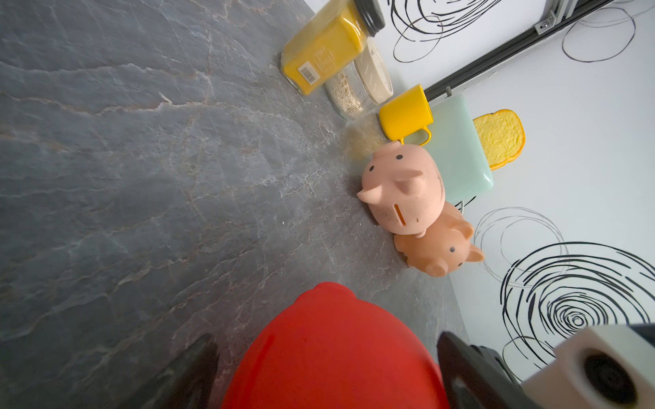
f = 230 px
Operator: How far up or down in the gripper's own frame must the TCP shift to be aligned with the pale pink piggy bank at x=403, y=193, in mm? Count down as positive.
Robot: 21
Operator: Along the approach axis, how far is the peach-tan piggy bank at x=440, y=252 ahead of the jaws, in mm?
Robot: 202
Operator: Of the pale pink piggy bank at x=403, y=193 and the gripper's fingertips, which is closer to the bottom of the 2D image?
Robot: the gripper's fingertips
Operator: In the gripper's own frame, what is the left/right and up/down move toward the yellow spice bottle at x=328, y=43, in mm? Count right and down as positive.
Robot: [3, -120]
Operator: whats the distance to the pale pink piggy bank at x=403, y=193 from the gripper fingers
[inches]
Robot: 8.2
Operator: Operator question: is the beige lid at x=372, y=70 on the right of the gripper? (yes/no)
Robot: yes
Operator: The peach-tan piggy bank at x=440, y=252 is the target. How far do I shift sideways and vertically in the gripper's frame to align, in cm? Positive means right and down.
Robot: [16.4, 11.4]
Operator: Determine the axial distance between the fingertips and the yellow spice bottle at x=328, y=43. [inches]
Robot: 7.9
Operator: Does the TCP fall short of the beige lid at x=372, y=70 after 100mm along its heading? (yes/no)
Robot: yes
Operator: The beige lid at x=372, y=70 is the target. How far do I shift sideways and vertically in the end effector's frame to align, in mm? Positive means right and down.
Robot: [59, -101]
